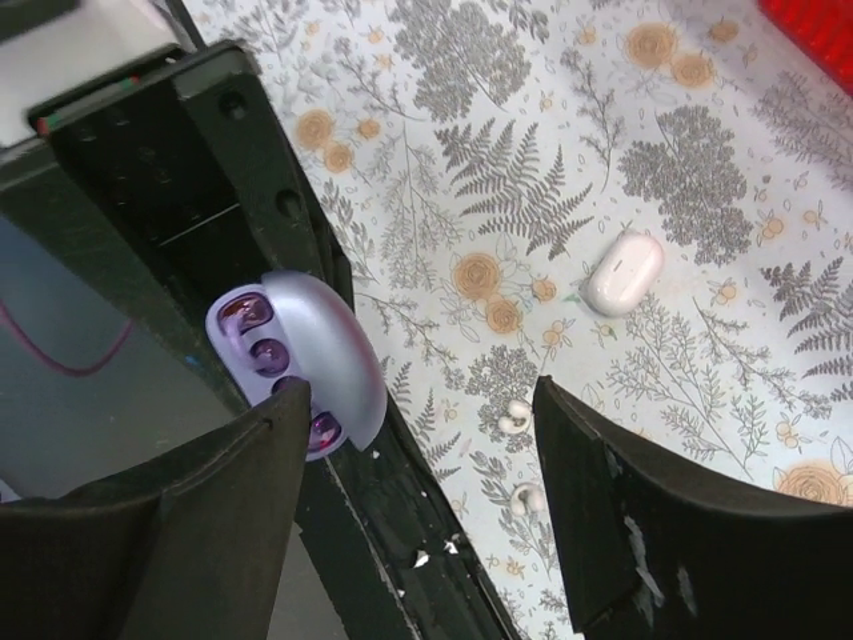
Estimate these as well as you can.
remaining gripper advance to the pale whitish earbud seen at (x=520, y=420)? A rough figure will do. Reply in plain English.

The pale whitish earbud seen at (x=520, y=420) is 129 mm ahead.

Should the end effector go left or right so it's aligned with the pale whitish earbud seen at (x=520, y=420)? Reply in plain English.

Right!

